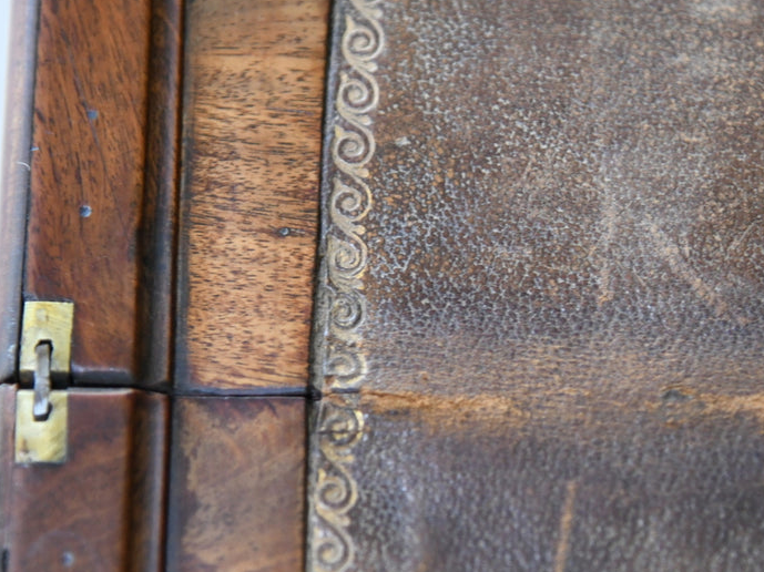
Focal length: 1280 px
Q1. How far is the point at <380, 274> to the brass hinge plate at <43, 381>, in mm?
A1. 80

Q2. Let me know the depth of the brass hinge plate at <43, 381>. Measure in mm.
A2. 285

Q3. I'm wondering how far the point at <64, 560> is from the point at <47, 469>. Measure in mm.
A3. 20

